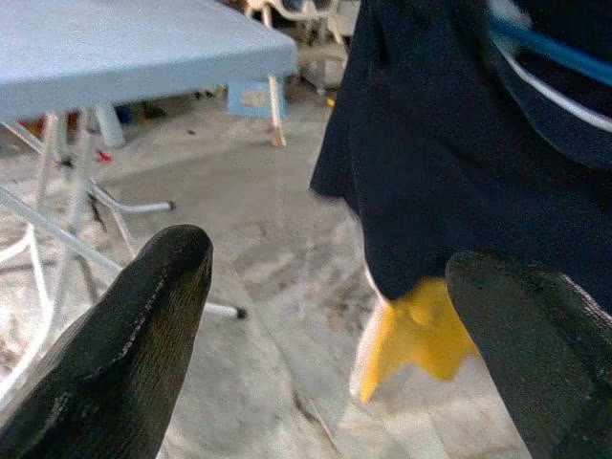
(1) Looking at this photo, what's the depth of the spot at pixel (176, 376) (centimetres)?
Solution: about 7.6 centimeters
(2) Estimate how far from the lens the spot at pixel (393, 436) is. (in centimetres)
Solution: about 85.9 centimeters
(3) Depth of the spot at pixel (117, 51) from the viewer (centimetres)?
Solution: about 50.0 centimeters
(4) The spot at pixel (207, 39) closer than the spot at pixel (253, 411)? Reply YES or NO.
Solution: YES
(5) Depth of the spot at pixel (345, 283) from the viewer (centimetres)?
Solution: about 116.9 centimeters
